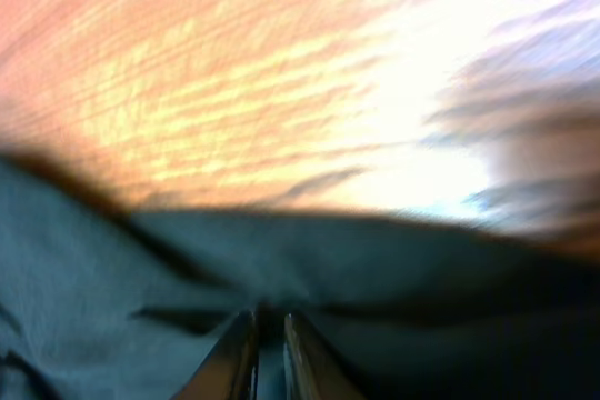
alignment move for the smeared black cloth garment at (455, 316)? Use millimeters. The move is 45 millimeters to the right and 9 millimeters up.
